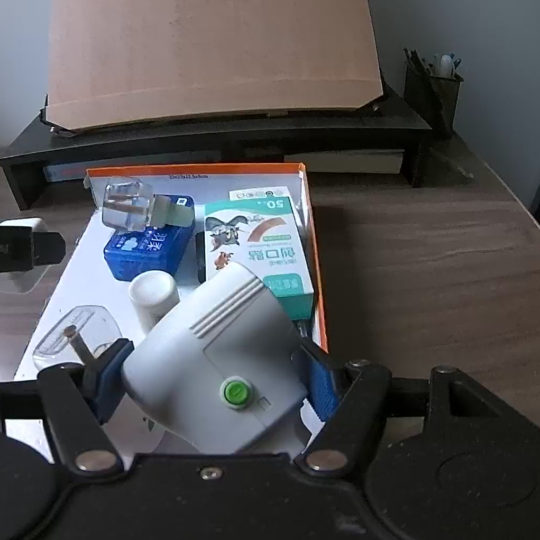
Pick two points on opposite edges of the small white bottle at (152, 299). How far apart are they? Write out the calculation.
True size ≈ 3.0 cm
Edges: (134, 307), (177, 290)
Size in pixels = √((177 − 134)² + (307 − 290)²) = 46 px
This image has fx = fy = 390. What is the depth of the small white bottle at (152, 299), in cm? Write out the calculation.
Distance from the camera = focal length × true size ÷ size in pixels = 390 × 3.0 ÷ 46 = 25.4 cm
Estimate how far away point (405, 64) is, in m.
0.514
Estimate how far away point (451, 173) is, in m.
0.435
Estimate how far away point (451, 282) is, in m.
0.306
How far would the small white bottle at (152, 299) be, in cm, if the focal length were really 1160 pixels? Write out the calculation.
Distance from the camera = focal length × true size ÷ size in pixels = 1160 × 3.0 ÷ 46 = 75.7 cm
